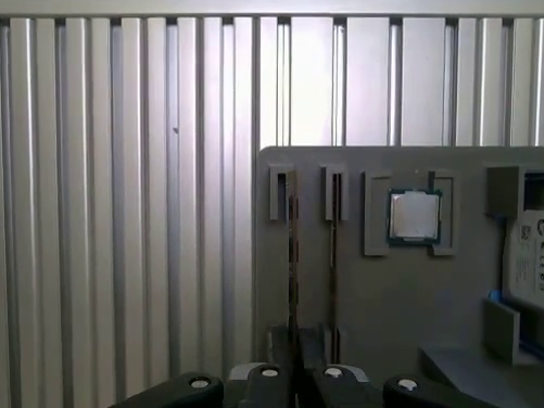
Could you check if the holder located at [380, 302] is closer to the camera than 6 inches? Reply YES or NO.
NO

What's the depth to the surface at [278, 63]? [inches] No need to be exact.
Depth: 12 inches.

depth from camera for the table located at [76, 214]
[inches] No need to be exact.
It's about 12 inches away.

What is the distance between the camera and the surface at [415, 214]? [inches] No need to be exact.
Around 11 inches.

